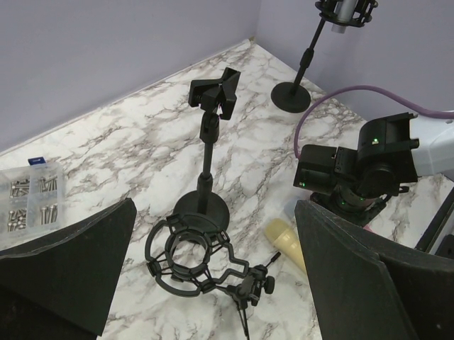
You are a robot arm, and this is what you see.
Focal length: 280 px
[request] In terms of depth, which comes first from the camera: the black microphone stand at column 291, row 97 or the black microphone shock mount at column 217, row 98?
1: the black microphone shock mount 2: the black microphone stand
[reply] 1: the black microphone shock mount
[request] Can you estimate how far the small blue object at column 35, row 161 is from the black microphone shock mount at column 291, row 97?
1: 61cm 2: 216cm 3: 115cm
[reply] 1: 61cm
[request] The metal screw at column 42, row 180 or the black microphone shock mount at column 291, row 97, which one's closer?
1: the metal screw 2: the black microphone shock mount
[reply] 1: the metal screw
